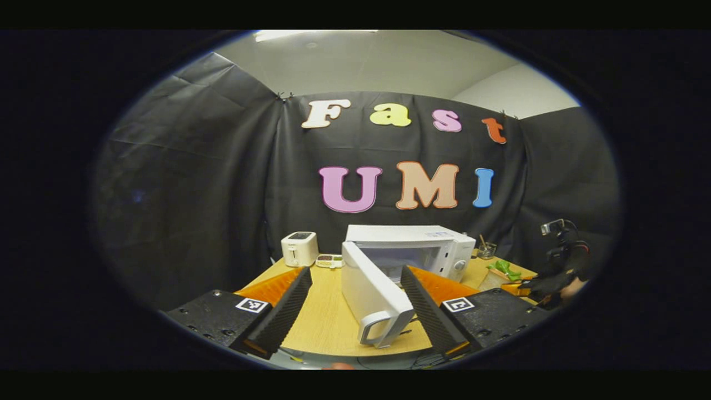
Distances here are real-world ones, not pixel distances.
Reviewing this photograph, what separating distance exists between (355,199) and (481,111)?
108.4 cm

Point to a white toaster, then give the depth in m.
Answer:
(300, 248), 0.666 m

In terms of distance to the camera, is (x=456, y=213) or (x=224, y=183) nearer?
(x=224, y=183)

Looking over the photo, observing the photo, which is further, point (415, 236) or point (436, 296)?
point (415, 236)

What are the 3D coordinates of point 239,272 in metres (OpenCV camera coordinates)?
(-0.565, 0.380, 0.665)

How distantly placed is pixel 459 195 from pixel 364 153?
586 mm

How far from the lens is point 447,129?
0.840 meters

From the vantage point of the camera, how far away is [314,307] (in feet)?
1.331

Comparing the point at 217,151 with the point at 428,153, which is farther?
the point at 428,153

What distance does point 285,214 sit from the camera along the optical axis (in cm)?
90.5

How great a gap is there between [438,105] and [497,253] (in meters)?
1.039

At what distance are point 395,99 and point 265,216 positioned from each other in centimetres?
105.1

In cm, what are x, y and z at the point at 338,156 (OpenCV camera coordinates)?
(-8.7, -27.4, 86.9)

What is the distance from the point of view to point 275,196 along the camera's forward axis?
892 millimetres

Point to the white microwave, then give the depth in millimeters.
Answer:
[414,244], 473 millimeters

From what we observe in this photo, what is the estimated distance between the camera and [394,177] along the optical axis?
87.9cm

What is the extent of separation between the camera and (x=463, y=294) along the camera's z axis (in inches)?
3.25

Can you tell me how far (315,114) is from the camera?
0.847 metres

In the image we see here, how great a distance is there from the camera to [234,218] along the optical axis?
66.8 centimetres
